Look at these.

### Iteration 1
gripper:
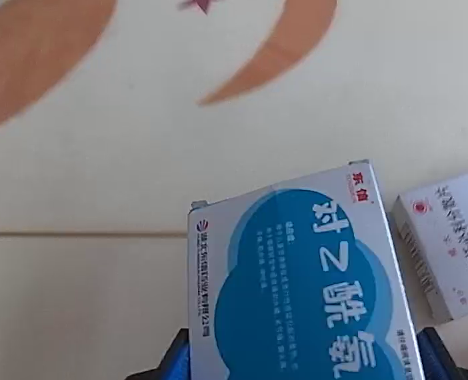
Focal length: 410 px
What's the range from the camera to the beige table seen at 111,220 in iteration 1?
The depth is 22 cm.

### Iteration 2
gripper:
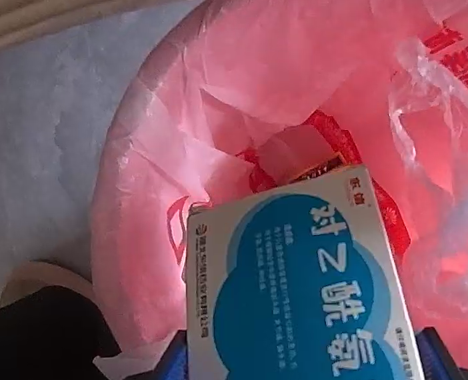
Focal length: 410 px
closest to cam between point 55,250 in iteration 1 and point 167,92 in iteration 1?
Point 55,250 in iteration 1.
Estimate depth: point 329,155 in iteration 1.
Around 21 cm.
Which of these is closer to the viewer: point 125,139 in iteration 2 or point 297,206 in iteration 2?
It looks like point 297,206 in iteration 2 is nearer.
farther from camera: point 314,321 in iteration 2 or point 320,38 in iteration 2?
Point 320,38 in iteration 2 is deeper.
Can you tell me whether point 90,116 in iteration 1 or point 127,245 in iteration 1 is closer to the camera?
Going with point 127,245 in iteration 1.
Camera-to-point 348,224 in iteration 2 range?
Point 348,224 in iteration 2 sits about 10 cm away.
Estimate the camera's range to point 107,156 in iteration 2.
The camera is 19 cm from point 107,156 in iteration 2.
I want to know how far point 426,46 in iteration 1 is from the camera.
That's 24 cm.
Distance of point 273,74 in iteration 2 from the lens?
Point 273,74 in iteration 2 sits about 26 cm away.
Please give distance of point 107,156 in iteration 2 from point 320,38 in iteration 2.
14 cm or so.
